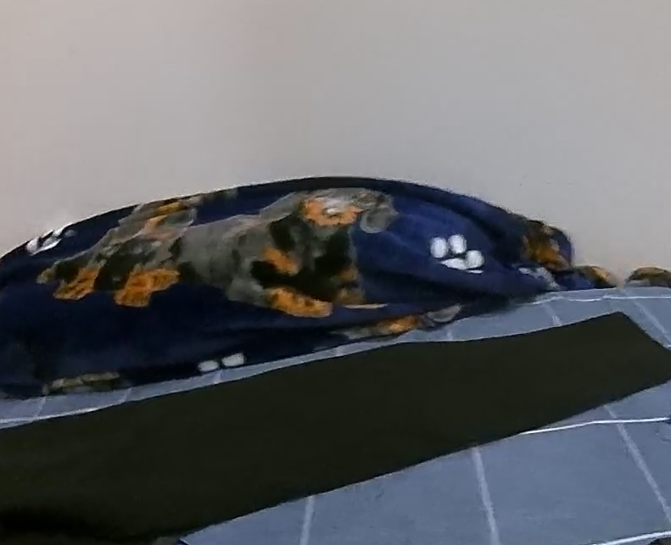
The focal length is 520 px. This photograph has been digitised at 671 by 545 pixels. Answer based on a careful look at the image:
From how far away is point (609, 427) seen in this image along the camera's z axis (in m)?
0.37

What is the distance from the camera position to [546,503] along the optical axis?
11.97 inches

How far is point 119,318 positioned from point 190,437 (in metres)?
0.18

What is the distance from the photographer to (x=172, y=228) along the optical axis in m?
0.63

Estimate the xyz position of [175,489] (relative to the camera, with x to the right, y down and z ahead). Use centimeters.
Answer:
(-13.0, 16.1, 37.1)

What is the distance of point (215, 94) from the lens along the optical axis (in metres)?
0.65

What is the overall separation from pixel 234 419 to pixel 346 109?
1.317 ft

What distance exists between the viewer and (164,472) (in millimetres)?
391

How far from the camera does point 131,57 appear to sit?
631 mm

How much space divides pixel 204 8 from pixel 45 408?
20.46 inches

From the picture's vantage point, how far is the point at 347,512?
0.33 m

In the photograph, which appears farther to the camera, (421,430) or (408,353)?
(408,353)

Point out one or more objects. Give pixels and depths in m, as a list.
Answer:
- dark blue dog-print blanket (268, 273): 0.541 m

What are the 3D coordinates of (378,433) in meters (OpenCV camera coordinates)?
(0.034, 0.128, 0.404)

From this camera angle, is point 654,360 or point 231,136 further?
point 231,136

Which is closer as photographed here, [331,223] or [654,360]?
[654,360]

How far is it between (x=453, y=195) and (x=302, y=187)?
7.38 inches

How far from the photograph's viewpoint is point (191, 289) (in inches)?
21.21
